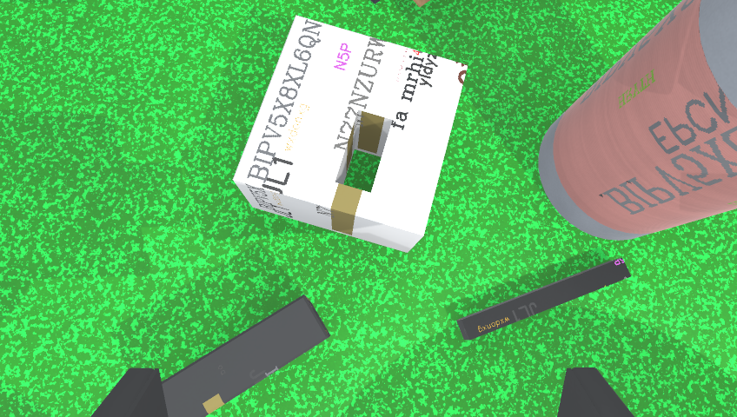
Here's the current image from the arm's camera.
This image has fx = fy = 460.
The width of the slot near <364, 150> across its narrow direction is 1.3 cm.
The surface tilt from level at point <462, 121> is 0°.
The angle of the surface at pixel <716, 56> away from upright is 0°.
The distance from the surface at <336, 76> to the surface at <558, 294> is 12.2 cm.
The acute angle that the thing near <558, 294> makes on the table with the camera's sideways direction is 20°.
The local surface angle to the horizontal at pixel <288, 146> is 0°.
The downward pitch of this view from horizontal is 75°.
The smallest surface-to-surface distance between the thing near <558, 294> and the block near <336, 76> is 3.4 cm.
